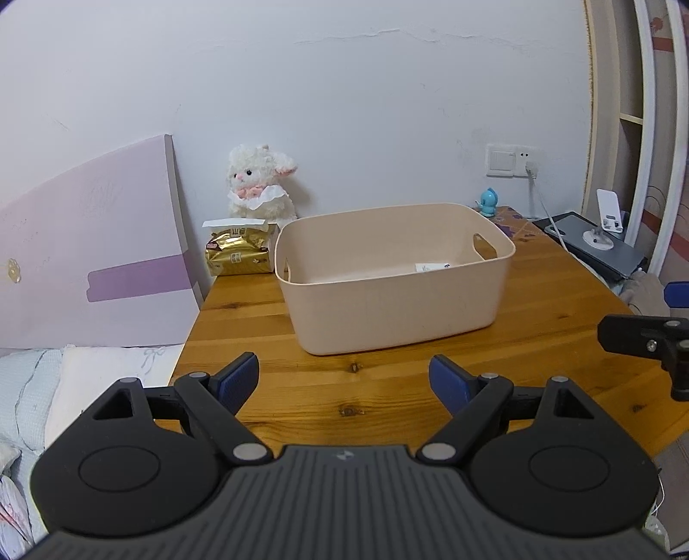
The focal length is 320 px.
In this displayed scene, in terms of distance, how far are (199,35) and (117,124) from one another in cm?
30.0

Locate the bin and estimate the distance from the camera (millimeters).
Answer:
(401, 319), 350 millimeters

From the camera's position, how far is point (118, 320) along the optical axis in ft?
2.405

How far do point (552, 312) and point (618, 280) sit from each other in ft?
1.148

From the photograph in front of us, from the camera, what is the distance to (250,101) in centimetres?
61.6

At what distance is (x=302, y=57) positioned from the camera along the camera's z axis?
1.886 feet

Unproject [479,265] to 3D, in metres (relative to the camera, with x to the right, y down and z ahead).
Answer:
(0.144, -0.015, 0.325)

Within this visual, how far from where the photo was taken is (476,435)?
2.53 inches

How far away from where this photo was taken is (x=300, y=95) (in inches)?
24.52

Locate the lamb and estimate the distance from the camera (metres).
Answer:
(259,183), 0.615 metres

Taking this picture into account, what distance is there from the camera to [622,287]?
53.7 centimetres

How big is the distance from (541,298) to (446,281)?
0.234 m

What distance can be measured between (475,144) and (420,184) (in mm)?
179

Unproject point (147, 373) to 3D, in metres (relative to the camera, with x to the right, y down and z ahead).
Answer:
(-0.509, 0.242, 0.685)

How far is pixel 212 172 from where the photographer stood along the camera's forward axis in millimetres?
691

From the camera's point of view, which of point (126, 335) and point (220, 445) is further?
point (126, 335)

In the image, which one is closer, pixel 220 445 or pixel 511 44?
pixel 220 445

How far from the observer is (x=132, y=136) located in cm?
60.8
